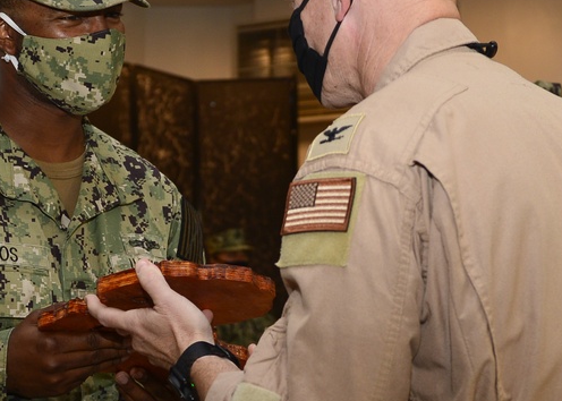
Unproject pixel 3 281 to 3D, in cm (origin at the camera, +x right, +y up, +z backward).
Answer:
(-47, -14, -184)

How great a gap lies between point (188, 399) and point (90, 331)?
0.32m

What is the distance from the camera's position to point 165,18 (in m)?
8.63

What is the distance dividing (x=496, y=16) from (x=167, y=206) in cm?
563

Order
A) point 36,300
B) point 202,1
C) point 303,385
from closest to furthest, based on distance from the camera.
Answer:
point 303,385 → point 36,300 → point 202,1

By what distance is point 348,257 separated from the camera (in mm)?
1209

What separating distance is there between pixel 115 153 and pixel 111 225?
186 mm

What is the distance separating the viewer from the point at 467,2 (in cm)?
753

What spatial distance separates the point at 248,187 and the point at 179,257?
4.55m

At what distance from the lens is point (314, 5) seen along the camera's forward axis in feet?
4.81

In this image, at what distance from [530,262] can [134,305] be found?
0.58 m

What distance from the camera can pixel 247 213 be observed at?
6643mm

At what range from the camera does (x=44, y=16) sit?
6.54 ft

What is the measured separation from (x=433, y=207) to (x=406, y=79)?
18 centimetres

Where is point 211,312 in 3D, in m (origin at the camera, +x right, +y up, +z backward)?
(-0.11, -0.17, -1.66)

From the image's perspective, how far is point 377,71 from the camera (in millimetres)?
1427

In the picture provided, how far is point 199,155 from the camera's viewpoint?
21.6 feet

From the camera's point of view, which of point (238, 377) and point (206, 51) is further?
point (206, 51)

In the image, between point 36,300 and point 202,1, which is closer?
point 36,300

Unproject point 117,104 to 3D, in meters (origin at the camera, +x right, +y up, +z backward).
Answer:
(-0.86, 0.50, -5.71)

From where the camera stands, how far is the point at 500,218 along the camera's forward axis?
1.23m

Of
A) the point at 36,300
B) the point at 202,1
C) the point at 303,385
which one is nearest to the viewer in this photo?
the point at 303,385

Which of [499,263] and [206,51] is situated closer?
[499,263]
